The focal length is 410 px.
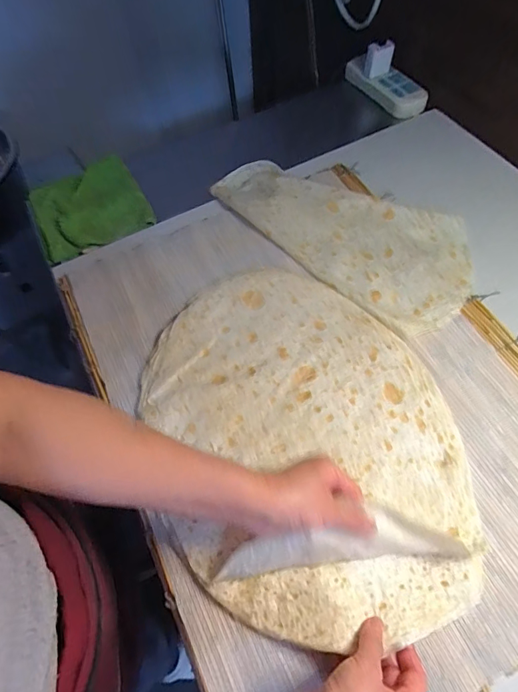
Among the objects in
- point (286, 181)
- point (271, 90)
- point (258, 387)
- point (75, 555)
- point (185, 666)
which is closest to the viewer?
point (75, 555)

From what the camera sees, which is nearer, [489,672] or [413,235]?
[489,672]

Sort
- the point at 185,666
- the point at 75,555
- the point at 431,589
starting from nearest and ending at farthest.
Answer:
1. the point at 75,555
2. the point at 431,589
3. the point at 185,666

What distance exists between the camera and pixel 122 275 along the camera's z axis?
649mm

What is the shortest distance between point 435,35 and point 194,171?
103.4 centimetres

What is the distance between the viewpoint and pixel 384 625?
1.287 feet

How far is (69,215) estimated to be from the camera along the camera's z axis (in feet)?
2.424

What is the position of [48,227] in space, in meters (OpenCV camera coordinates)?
(-0.370, -0.208, 0.713)

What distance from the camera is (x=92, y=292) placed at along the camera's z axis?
63.2cm

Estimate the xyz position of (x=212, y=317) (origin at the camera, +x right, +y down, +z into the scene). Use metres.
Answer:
(-0.068, -0.041, 0.588)

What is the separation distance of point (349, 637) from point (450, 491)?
0.186 m

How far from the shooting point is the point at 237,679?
1.293 ft

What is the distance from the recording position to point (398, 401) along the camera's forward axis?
19.95 inches

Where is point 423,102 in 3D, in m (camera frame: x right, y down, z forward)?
(0.332, -0.492, 0.821)

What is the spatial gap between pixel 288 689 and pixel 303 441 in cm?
24.0

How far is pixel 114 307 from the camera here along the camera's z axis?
23.96 inches

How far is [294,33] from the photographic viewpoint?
118.0 cm

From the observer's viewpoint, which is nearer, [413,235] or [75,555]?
[75,555]

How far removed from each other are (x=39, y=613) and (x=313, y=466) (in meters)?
0.247

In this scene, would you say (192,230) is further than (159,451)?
Yes

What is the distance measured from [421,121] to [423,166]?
9.3 cm

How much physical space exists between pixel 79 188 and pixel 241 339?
0.466 metres

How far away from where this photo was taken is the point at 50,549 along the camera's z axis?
0.338 meters
